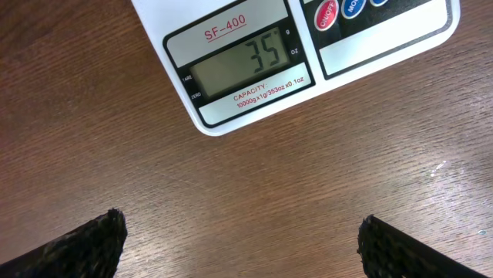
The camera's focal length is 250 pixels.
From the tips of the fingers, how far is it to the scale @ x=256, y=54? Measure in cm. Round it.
~9 centimetres

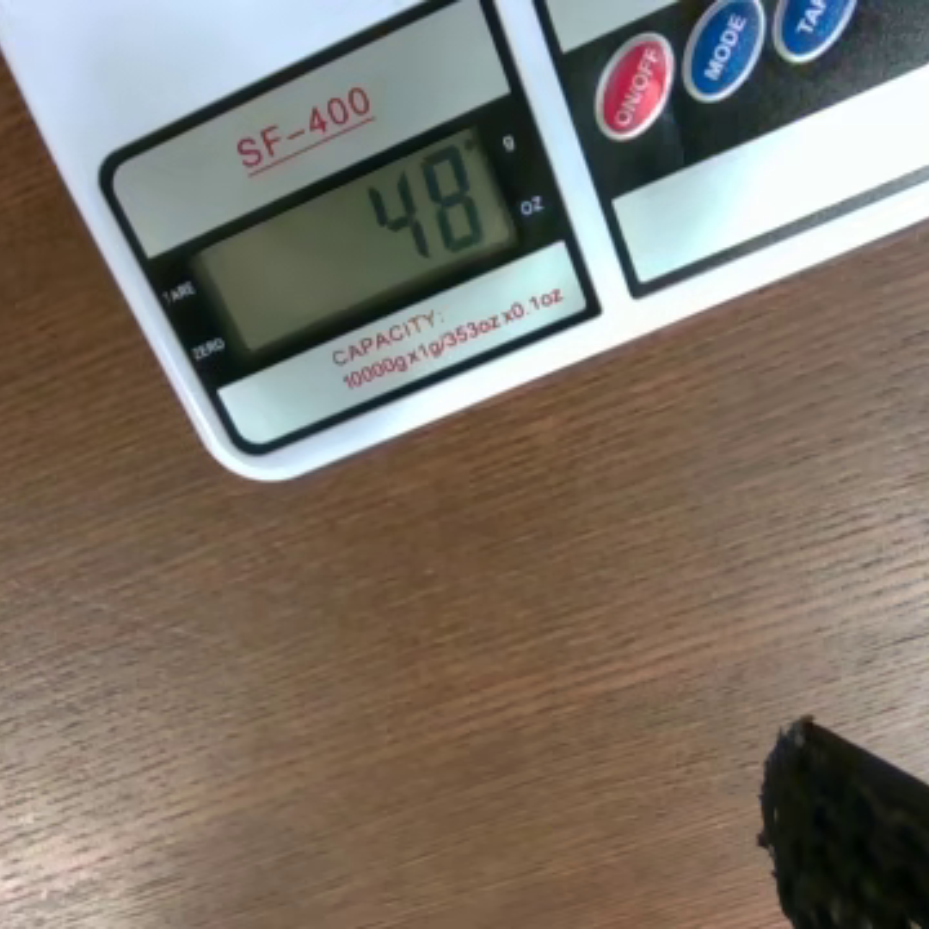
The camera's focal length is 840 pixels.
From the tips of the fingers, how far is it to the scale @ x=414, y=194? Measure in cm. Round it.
~9 centimetres

